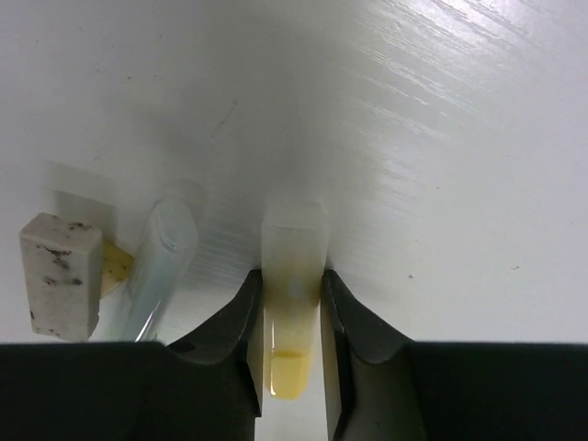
Question: Is the surface at [248, 131] at less than 10 in from the camera? Yes or no?
Answer: yes

Question: Less than 6 in from the camera: is that where the surface at [232, 16] is? Yes or no?
Answer: yes

Question: Determine the additional camera distance of the speckled beige eraser @ [61, 274] over the surface at [513, 52].
Answer: 1.0 in

Question: Let me know the depth of the surface at [402, 310].
Answer: 6.3 in

Question: Estimate the real-world distance between the speckled beige eraser @ [61, 274] and the surface at [248, 131].
Answer: 3.0 in

